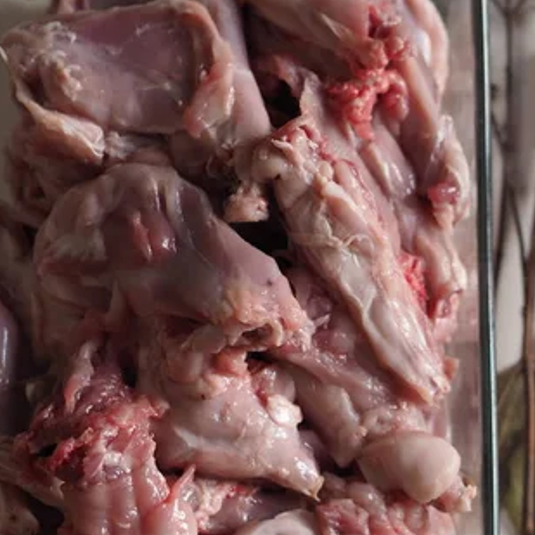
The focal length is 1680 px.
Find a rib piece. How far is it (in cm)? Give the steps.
Location: (345, 238)
Endpoints: (293, 71), (431, 400)
Size in pixels = √((431 - 293)² + (400 - 71)²) = 357 px
True size ≈ 9.6 cm
Depth = focal length × true size / size in pixels = 1680 × 9.6 / 357 = 45.2 cm
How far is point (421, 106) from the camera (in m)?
0.475
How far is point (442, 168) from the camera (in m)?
0.475
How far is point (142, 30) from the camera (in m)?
0.462
